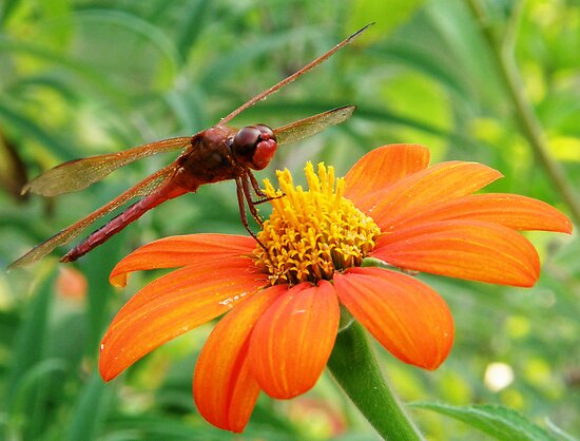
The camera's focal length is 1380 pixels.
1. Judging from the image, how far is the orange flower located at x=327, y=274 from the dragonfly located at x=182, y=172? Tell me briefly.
roughly 0.029 meters
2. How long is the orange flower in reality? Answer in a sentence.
It comes to about 0.072 meters.
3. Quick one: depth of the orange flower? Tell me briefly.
Looks like 0.226 meters.
